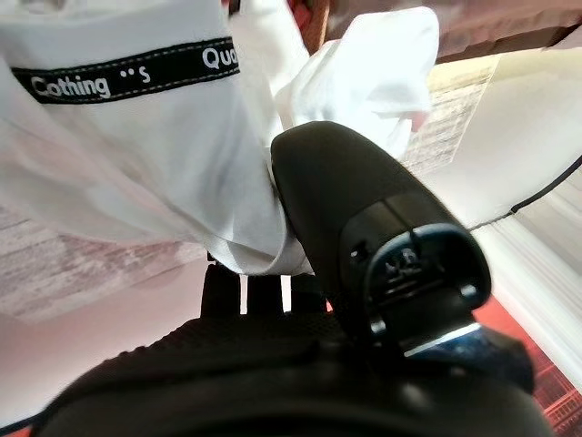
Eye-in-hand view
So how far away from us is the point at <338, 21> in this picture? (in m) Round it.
Roughly 0.51 m.
